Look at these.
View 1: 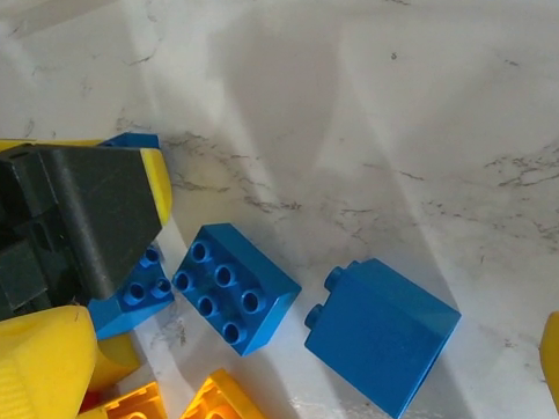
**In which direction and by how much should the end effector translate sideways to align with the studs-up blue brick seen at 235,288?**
With respect to the gripper tips, the lateral displacement of the studs-up blue brick seen at 235,288 is 34 mm left.

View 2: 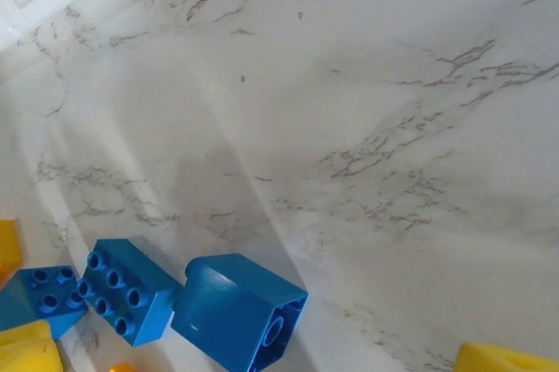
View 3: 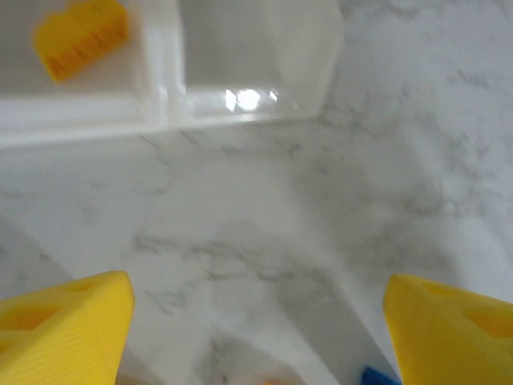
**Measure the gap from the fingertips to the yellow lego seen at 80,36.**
The gap between the jaw tips and the yellow lego seen at 80,36 is about 197 mm.

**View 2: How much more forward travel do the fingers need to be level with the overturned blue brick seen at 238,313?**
Projected onto the approach axis, the distance from the fingertips to the overturned blue brick seen at 238,313 comes to 46 mm.

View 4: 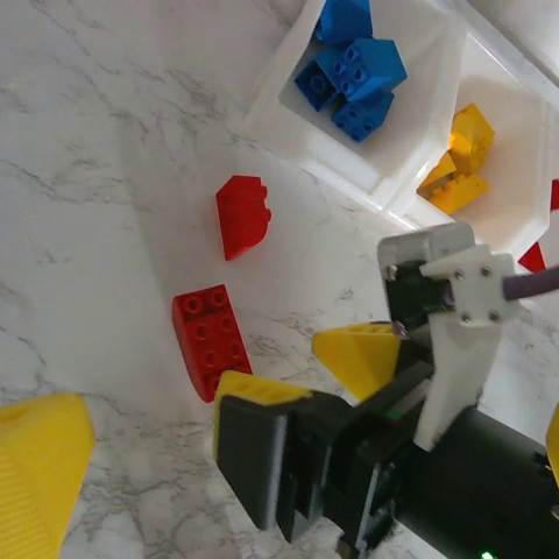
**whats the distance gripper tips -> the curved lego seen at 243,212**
From the end effector fingertips to the curved lego seen at 243,212 it is 205 mm.

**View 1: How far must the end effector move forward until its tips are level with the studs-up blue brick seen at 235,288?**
Along the tool axis, the studs-up blue brick seen at 235,288 sits beyond the tool tip by 77 mm.

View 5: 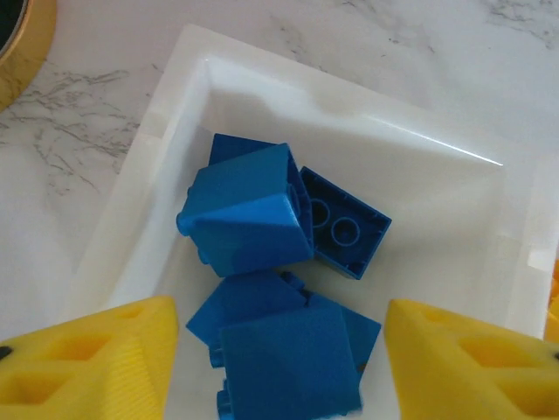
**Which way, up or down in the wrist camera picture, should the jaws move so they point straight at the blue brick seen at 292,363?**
Judging by the wrist camera, the tool tip reaches alignment with the blue brick seen at 292,363 by moving down.

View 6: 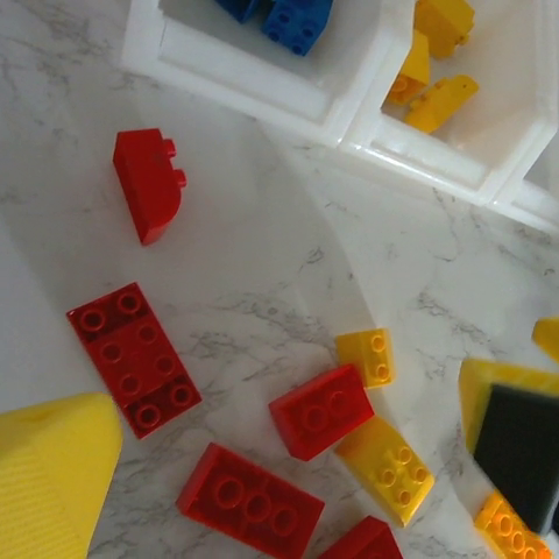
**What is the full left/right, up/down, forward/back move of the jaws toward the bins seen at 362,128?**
In the end effector's own frame, reaching the bins seen at 362,128 takes a move of 7 mm right, 17 mm up and 205 mm forward.

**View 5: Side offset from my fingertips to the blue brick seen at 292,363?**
For the fingers to line up with the blue brick seen at 292,363, the hand should shift 4 mm right.

